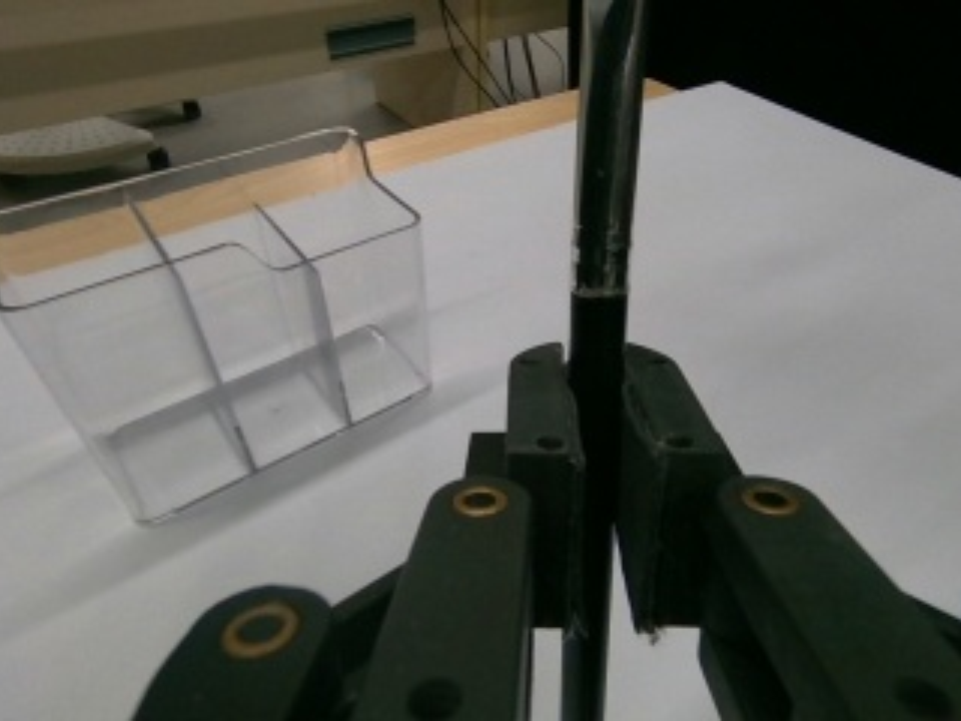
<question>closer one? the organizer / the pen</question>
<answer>pen</answer>
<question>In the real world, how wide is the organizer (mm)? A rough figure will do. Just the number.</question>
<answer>128</answer>
